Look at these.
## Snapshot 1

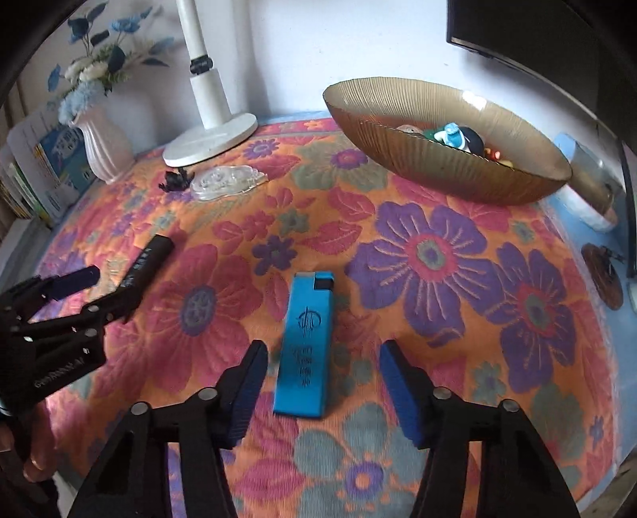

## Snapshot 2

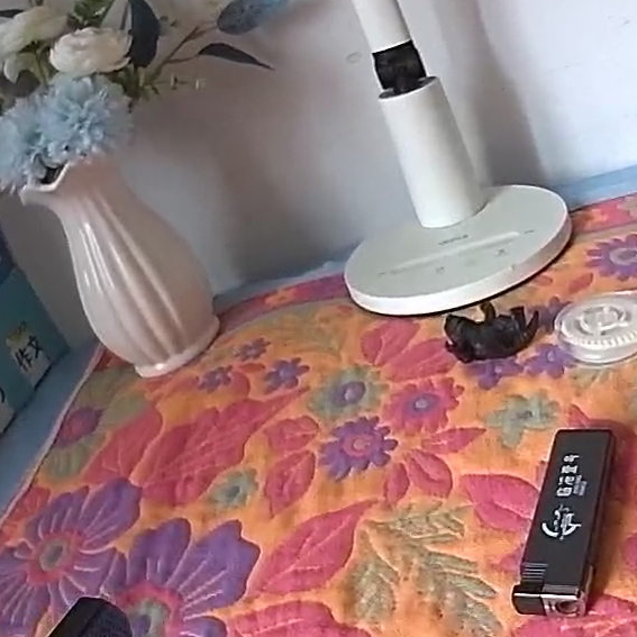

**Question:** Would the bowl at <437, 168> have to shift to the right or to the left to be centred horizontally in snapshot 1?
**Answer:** left

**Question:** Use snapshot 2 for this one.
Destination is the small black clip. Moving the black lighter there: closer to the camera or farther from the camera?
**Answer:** farther

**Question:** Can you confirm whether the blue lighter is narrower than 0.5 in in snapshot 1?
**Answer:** No.

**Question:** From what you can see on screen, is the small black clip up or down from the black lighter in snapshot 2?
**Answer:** up

